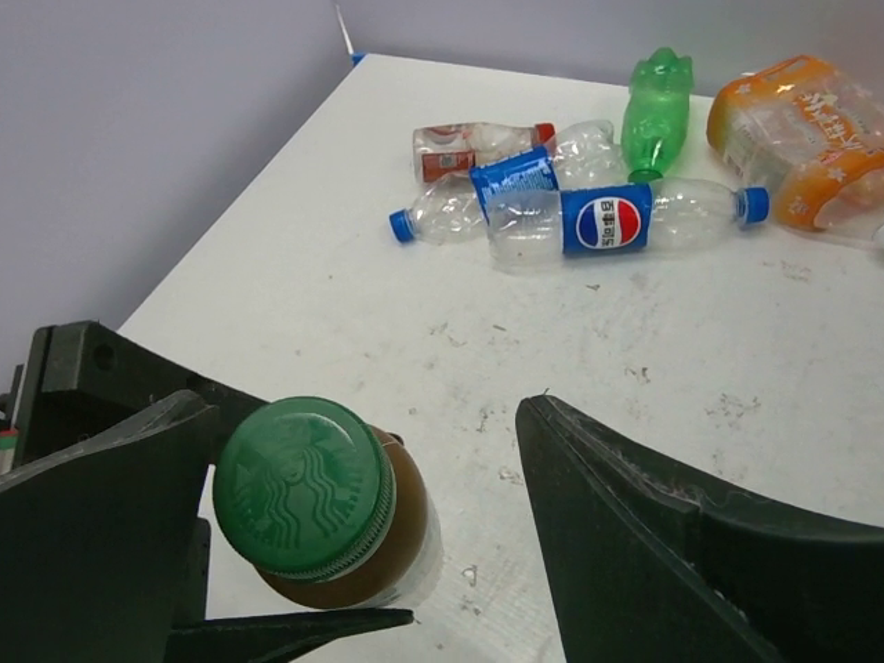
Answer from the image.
Q: In a depth map where nearer surfaces are rendered brighter, which of the blue cap located at (402, 224) or the green-capped bottle located at (321, 497) would appear darker?
[a] the green-capped bottle
[b] the blue cap
A: [b]
Q: If this photo were rotated a quarter turn clockwise, would the green bottle located at (662, 75) end up below or above the blue cap located at (402, 224)?
[a] below
[b] above
A: [a]
Q: If the green-capped bottle located at (321, 497) and the green bottle located at (662, 75) swapped places, would the green-capped bottle located at (321, 497) end up farther left in the picture?
[a] yes
[b] no
A: [b]
